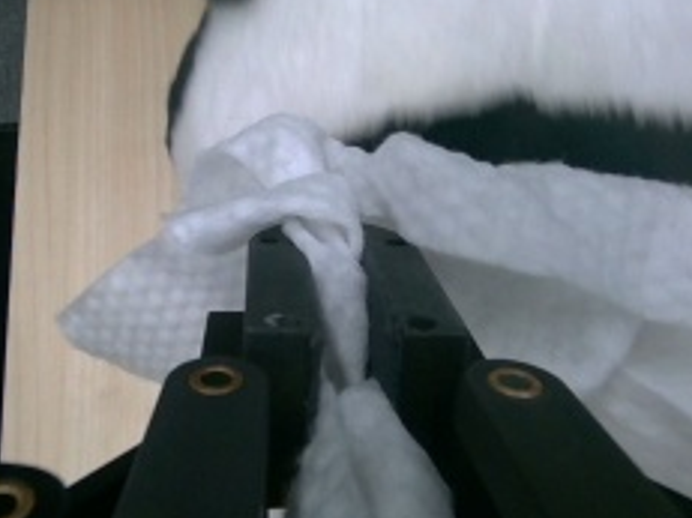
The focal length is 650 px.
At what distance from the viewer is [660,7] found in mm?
128

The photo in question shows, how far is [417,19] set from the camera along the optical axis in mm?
127

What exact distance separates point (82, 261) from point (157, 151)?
0.050 metres

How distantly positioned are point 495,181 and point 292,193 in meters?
0.033

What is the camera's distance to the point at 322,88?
0.115 m

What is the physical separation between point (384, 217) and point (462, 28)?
42 millimetres

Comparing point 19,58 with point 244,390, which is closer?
point 244,390

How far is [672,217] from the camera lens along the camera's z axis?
0.357 ft

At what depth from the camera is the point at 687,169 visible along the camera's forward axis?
118 millimetres

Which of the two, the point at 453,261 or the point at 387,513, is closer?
the point at 387,513

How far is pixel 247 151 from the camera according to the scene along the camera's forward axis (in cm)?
11.1

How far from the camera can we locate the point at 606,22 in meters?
0.126

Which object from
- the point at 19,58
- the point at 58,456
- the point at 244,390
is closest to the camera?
the point at 244,390

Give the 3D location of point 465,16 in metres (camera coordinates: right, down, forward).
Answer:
(0.023, -0.046, 0.126)

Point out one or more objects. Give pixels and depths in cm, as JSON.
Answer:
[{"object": "white wet wipe", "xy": [585, 264], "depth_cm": 10.8}]

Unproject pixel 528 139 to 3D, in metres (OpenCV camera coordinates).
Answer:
(0.029, -0.020, 0.110)

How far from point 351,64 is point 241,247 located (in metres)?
0.038

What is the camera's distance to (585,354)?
4.52 inches
